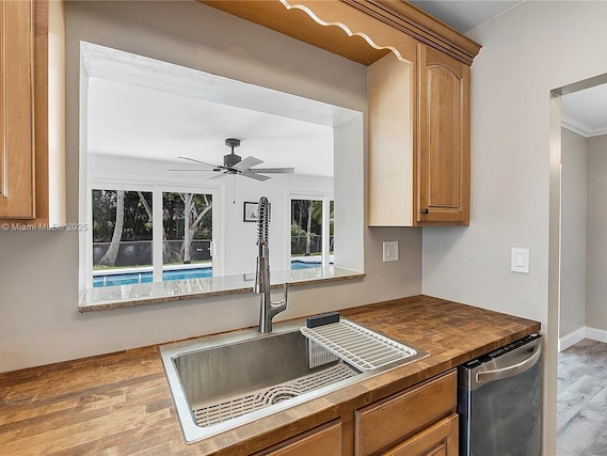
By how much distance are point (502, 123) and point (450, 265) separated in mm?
782

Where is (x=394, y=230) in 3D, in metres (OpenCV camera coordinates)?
(0.52, 0.01, 1.84)

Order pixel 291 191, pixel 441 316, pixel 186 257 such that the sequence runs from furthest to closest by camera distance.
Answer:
pixel 291 191 > pixel 186 257 > pixel 441 316

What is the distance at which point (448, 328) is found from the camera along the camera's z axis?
136 centimetres

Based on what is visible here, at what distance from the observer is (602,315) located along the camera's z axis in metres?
3.56

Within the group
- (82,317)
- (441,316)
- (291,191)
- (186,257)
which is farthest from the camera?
(291,191)

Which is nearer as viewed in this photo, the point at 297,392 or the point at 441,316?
the point at 297,392

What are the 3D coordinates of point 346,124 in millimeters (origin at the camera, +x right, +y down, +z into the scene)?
(243, -595, 1815)

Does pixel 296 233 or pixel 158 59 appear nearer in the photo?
pixel 158 59

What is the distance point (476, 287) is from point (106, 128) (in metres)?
3.45

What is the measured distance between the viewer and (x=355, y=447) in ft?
2.81

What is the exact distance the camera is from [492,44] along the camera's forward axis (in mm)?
1629

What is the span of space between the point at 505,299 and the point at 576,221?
109 inches

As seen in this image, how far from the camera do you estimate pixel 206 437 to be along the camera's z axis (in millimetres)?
666

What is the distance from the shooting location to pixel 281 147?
12.6 ft

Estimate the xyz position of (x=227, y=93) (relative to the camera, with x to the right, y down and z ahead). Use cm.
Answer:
(-35, -62, 143)

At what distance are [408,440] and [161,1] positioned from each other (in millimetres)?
1725

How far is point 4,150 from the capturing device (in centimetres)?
67

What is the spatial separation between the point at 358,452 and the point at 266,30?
160cm

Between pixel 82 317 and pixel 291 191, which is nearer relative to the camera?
pixel 82 317

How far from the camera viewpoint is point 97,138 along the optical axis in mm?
3356

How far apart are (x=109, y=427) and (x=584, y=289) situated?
15.3 ft

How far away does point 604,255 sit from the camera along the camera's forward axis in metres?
3.52
